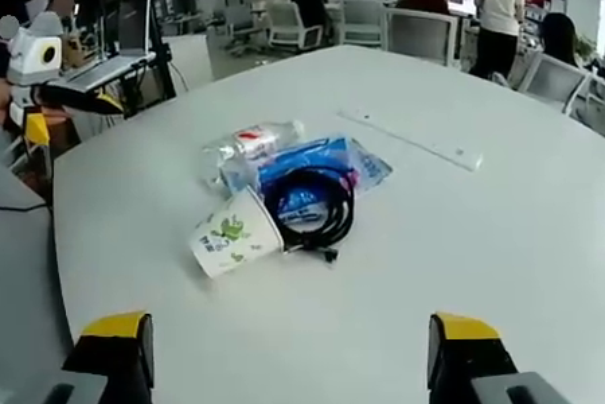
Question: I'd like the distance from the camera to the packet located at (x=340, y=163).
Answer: 36.6 cm

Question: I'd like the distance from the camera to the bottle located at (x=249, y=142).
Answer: 39.9 cm

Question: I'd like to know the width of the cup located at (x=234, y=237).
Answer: 5.6 cm

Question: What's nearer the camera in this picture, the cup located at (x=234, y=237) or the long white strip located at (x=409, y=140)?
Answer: The cup

